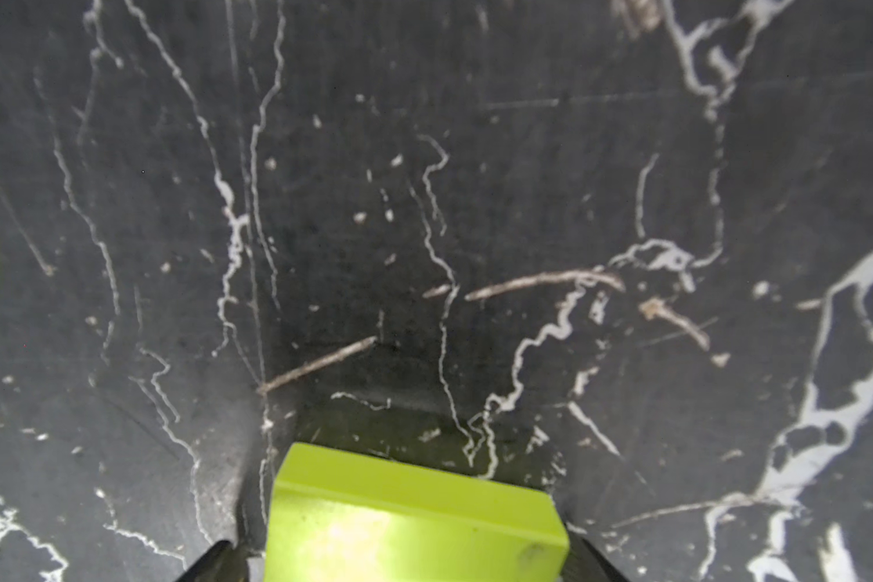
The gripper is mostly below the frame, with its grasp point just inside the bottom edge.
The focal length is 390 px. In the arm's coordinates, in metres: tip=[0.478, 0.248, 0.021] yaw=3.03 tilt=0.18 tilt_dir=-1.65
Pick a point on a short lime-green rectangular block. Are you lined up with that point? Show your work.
Short lime-green rectangular block: at (412, 562)
Spot straight below the gripper: (408, 558)
Gap right in the image ≈ 0.001 m
Gap up in the image ≈ 0.013 m
Image right, in the arm's axes = (cos(yaw), sin(yaw)) = (cos(3.03), sin(3.03)) = (-0.994, 0.111)
Image up, in the arm's axes = (-sin(yaw), cos(yaw)) = (-0.111, -0.994)
Move = gap right · image right + gap up · image up = 0.001 · (-0.994, 0.111) + 0.013 · (-0.111, -0.994) = (-0.002, -0.013) m
Target = tip + move = (0.478, 0.248) + (-0.002, -0.013) = (0.476, 0.235) m
Distance to move = √((-0.002)² + (-0.013)²) = 0.013 m
Lined up (within 0.02 m)? 0.013 < 0.02, so yes
